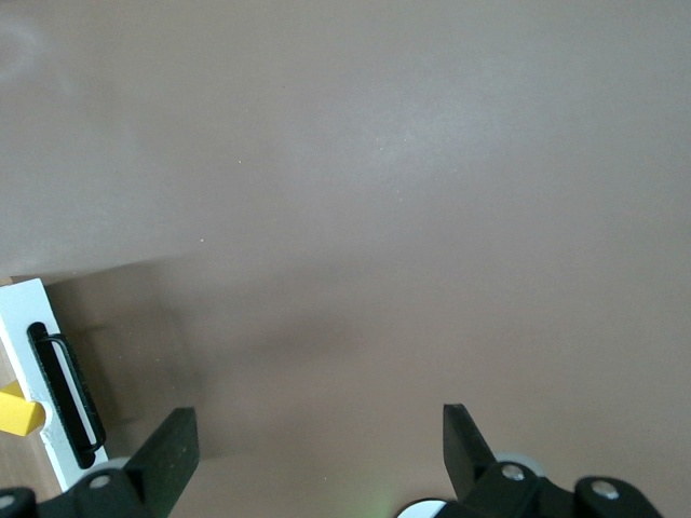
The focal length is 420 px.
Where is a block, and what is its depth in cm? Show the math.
Position in the image: (16, 412)
Opposite edges: (22, 392), (22, 436)
Apparent size = 436 - 392 = 44 px
Physical size ≈ 5.6 cm
Distance = focal length · physical size / apparent size = 420 · 5.6 / 44 = 53.5 cm
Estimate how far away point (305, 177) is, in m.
0.630
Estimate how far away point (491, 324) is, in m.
0.656
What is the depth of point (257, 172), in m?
0.632
